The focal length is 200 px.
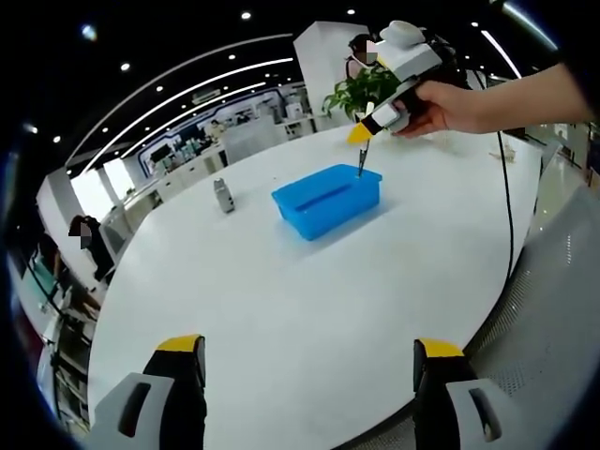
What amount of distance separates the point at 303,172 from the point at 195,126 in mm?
5329

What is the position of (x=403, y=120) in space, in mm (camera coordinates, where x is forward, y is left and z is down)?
(191, -115, -153)

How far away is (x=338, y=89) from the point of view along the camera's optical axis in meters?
0.632

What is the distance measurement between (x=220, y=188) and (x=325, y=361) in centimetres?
43.1

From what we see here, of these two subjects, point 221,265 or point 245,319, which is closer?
point 245,319

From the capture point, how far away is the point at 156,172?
3.761 metres

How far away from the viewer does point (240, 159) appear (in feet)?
4.696

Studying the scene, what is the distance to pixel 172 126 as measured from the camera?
11.766 ft

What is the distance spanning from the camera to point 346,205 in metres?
0.301

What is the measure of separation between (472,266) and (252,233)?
364mm

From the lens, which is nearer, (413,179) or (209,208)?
(413,179)

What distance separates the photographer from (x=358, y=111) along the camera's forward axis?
598mm

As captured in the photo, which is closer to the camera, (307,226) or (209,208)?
(307,226)

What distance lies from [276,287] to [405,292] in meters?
0.160

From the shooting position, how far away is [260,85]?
3.869 metres

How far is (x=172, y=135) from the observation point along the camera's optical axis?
3686mm

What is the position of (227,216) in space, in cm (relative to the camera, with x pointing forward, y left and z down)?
(45.6, 20.7, -6.9)

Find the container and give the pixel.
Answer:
(328, 199)

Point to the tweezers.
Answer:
[363,159]
